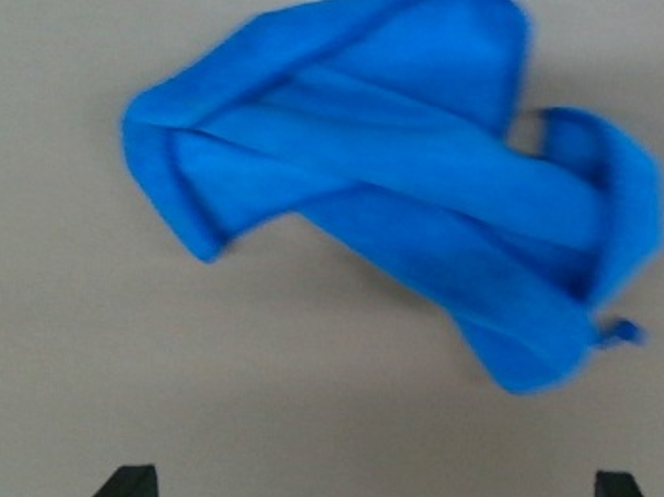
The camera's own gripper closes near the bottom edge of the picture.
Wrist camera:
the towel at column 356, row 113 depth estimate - 14.2 in
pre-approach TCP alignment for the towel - 0.9 in to the left and 3.4 in up
